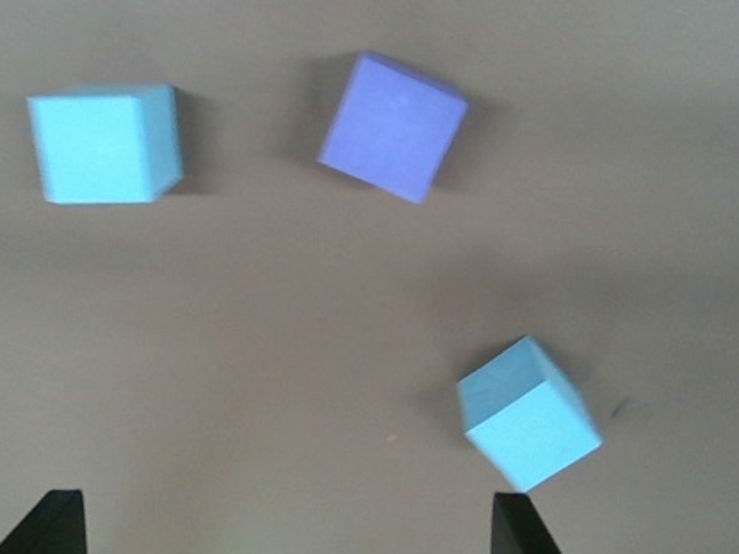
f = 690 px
Any idea how far the purple block at (399, 118) is from the blue block at (529, 423)? (in cm) 20.2
Set the gripper width for the purple block at (399, 118): how wide is it? (in cm) 6.1
Which has more distance from the camera: the purple block at (399, 118) or the blue block at (529, 423)? blue block
